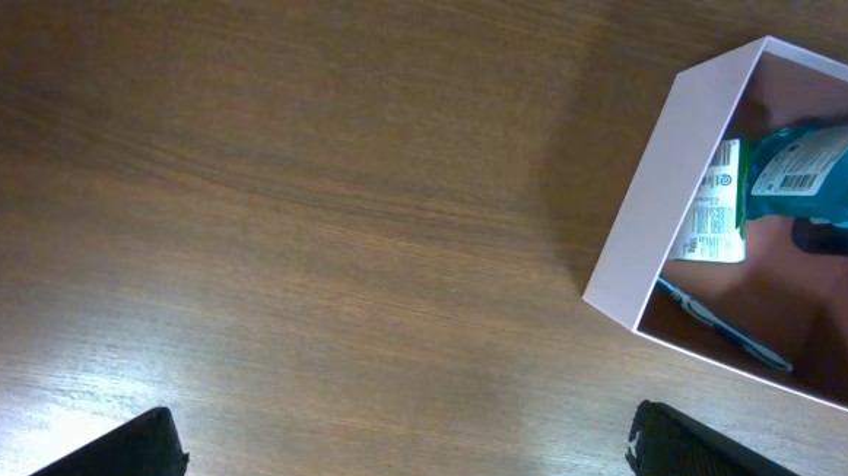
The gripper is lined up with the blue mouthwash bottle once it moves 25.5 cm right and 0.0 cm up.
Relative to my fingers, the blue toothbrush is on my right.
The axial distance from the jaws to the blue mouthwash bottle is 22.5 cm.
